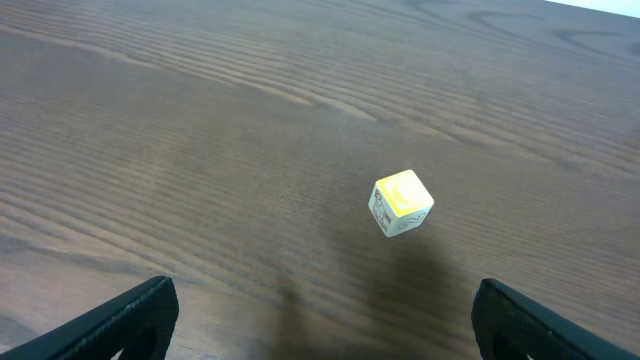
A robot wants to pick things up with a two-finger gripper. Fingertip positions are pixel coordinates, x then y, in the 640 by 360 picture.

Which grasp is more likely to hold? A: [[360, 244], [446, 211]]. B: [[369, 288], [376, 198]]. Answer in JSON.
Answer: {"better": "A", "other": "finger_hits_object"}

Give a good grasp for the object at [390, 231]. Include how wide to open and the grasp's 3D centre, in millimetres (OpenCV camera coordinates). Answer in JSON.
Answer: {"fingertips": [[381, 252], [384, 173]], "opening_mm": 66, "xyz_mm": [43, 21, 230]}

